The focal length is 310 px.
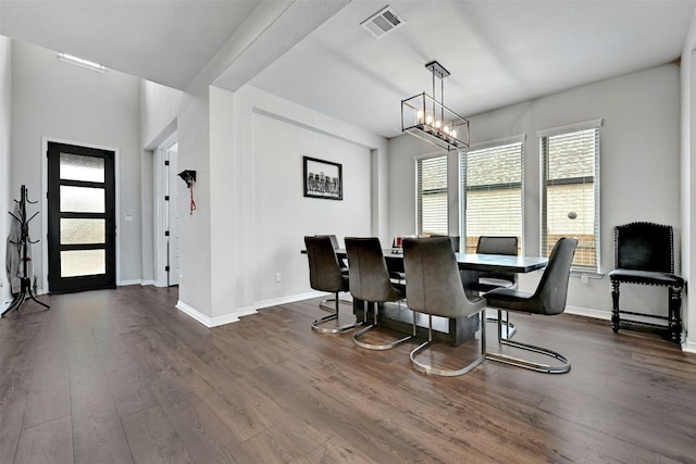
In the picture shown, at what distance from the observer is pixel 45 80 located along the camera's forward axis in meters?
5.13

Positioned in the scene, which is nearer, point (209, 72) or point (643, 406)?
point (643, 406)

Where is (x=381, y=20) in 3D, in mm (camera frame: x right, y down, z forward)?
(277, -1768, 2564)

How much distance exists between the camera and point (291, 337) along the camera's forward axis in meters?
2.97

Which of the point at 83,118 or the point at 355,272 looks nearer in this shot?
the point at 355,272

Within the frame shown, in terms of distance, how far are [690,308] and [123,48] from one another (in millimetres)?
5461

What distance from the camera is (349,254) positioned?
2908 mm

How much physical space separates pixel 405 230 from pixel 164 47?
4296mm

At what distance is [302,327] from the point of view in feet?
10.7

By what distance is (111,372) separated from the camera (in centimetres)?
223

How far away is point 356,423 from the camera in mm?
1628

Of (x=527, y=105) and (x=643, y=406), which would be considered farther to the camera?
(x=527, y=105)

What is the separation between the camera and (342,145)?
210 inches

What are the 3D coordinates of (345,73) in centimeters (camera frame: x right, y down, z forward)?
(-3, -182, 352)

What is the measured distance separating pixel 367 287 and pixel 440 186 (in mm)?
3021

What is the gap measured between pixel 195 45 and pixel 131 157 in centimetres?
410

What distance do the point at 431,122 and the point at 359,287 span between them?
5.80 ft

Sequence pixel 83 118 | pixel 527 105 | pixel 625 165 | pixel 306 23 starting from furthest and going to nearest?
pixel 83 118 > pixel 527 105 > pixel 625 165 > pixel 306 23

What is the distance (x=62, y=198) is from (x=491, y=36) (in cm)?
671

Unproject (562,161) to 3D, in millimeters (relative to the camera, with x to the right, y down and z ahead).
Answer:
(2760, -908, 3953)

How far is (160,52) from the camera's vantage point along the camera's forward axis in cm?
299

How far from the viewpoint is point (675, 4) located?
2.39 meters

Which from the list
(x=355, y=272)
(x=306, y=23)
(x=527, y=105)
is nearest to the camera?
(x=306, y=23)
